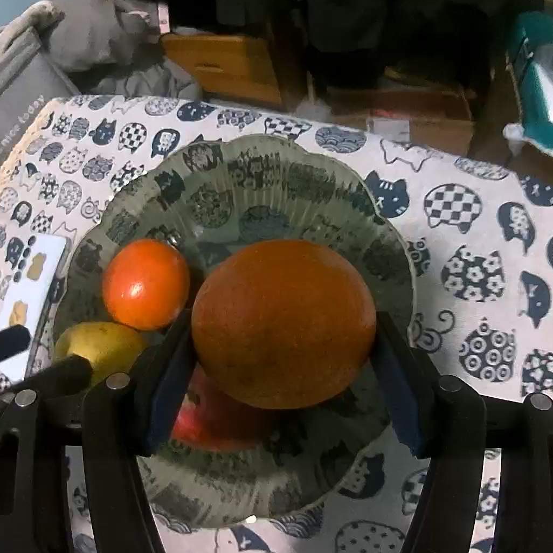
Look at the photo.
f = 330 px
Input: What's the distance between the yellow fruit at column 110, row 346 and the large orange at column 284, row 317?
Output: 136 mm
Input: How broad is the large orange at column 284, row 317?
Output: 57 mm
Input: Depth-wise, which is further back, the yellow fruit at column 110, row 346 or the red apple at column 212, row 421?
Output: the yellow fruit
